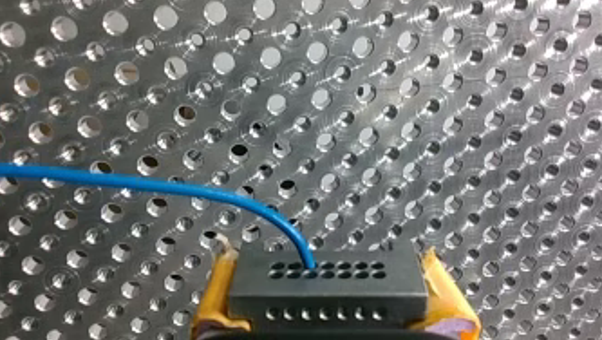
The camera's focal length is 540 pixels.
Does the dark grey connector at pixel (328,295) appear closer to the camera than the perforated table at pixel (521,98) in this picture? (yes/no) yes
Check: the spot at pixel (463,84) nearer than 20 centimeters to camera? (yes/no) no
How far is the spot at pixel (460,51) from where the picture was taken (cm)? 24.3 centimeters
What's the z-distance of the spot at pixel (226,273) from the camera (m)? 0.125 meters
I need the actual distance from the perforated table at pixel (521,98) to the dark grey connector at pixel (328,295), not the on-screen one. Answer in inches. 7.2 inches
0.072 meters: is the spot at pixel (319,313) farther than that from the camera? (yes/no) yes
